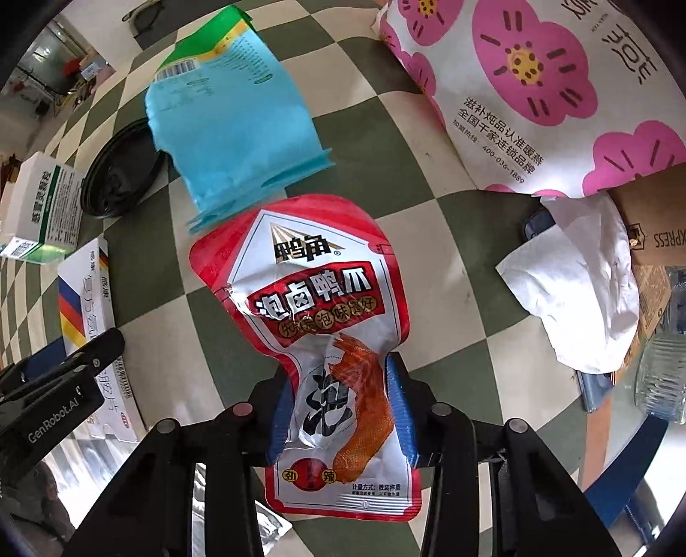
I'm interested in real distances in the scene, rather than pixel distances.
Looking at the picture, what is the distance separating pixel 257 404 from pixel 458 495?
7.0cm

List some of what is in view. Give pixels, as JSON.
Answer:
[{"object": "white tissue", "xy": [579, 283]}, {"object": "brown carton", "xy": [652, 223]}, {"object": "pink-flowered paper bag", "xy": [528, 86]}, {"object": "red-and-white snack pouch", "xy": [309, 291]}]

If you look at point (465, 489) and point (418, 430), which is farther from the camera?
point (418, 430)

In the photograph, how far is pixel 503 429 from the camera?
0.067 metres

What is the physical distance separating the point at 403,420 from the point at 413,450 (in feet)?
0.053

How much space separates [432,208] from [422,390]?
0.112 metres

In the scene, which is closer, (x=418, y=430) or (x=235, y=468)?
(x=235, y=468)

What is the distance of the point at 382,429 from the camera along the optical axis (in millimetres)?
106

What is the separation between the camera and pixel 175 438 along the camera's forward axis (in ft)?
0.201

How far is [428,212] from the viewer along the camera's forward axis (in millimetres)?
154

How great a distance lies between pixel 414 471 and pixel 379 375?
1.94 inches

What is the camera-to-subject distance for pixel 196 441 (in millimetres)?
66

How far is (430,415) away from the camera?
0.252 ft

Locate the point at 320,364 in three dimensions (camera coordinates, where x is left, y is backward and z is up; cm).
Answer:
(0.9, -11.4, -3.2)

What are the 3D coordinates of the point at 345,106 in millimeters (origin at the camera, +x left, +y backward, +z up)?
(-3, -162, 138)

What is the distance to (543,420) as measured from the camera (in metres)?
0.142

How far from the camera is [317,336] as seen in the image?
0.118m
